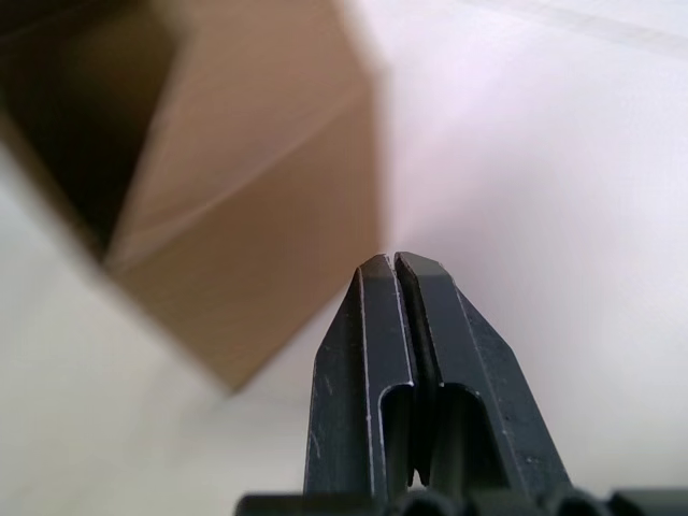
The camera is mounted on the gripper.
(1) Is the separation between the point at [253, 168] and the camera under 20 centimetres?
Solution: yes
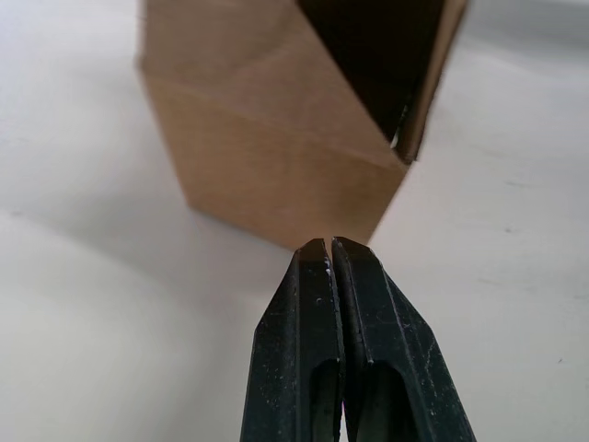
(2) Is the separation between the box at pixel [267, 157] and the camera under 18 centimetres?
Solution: yes
